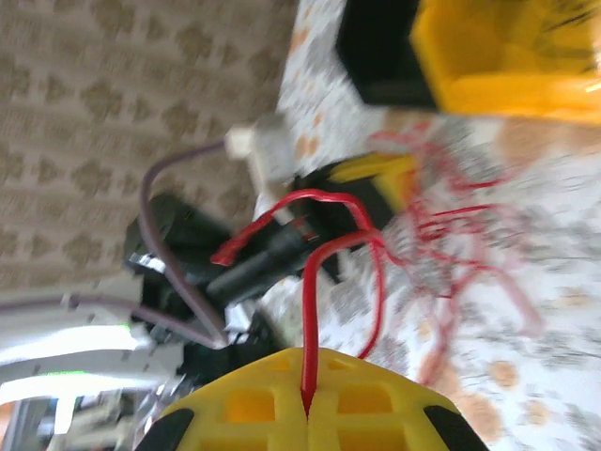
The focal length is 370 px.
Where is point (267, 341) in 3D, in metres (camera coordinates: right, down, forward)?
(-0.054, 0.174, 0.548)

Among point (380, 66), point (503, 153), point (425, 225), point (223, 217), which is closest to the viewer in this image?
point (503, 153)

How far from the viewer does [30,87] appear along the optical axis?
59.0 cm

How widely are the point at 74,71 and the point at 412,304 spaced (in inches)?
25.42

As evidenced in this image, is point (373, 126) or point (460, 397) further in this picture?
point (373, 126)

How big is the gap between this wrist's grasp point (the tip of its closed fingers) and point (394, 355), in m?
0.269

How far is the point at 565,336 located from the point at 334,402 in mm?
212

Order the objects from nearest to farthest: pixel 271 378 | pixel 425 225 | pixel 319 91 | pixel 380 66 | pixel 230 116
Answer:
pixel 271 378
pixel 425 225
pixel 380 66
pixel 319 91
pixel 230 116

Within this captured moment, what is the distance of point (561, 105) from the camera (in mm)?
197

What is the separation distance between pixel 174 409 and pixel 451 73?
0.874 ft

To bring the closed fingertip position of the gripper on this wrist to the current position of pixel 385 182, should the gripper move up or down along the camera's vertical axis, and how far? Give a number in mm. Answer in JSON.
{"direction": "up", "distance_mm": 67}

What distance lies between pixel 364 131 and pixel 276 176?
19.6 centimetres

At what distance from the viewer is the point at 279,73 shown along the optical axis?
745 millimetres

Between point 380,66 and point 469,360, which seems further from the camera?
point 380,66

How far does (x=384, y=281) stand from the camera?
14.11 inches

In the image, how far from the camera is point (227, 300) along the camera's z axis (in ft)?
1.063

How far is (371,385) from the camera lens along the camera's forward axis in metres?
0.072

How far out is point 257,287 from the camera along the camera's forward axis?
315mm

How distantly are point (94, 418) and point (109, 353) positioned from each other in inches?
39.73

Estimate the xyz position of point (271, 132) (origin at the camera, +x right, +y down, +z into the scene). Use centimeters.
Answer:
(-2.1, -6.3, 25.0)

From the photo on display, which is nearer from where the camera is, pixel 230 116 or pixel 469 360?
pixel 469 360

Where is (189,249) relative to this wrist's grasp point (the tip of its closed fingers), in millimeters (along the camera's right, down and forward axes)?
(-86, -18, 179)

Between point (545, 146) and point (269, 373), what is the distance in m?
0.245

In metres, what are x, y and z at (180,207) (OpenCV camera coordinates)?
(-0.091, -0.013, 0.271)

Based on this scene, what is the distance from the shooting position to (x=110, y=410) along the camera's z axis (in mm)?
1189

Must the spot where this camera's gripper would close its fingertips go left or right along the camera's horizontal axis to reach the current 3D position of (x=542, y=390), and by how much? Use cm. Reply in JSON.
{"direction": "right", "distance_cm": 14.5}

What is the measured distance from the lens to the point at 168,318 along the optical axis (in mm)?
319
